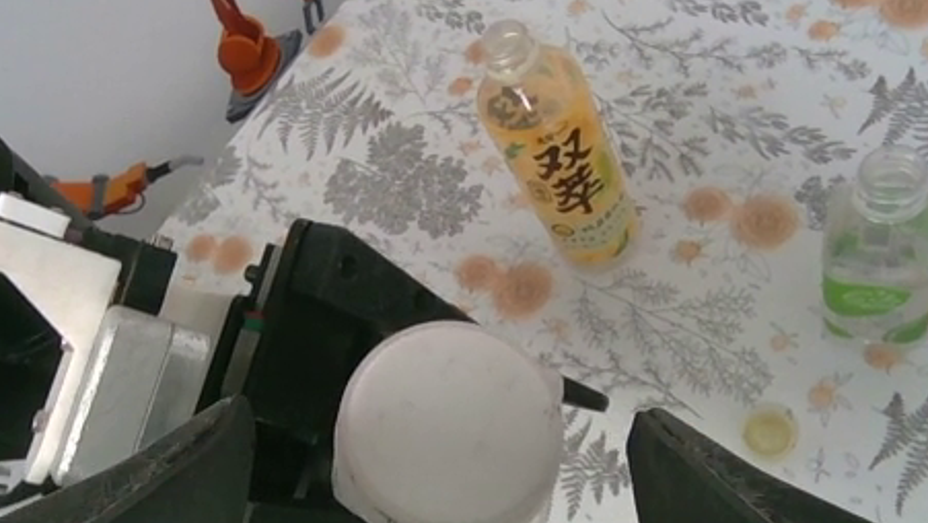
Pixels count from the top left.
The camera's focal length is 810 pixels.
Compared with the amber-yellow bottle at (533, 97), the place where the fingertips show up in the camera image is lower.
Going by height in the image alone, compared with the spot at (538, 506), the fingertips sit higher.
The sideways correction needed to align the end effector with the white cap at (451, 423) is 2 millimetres to the right.
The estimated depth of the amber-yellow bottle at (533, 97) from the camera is 430 millimetres.
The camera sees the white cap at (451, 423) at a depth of 139 millimetres.
